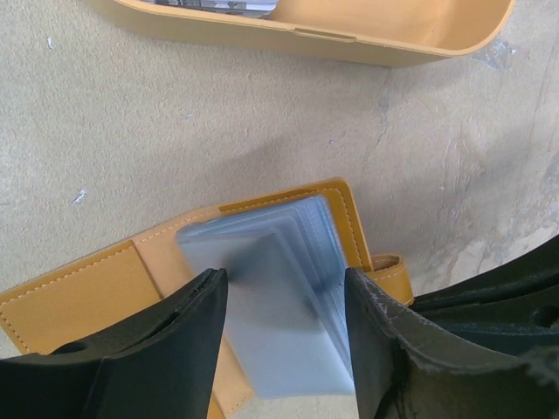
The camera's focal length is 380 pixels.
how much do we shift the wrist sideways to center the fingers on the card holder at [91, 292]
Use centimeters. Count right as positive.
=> -8.4
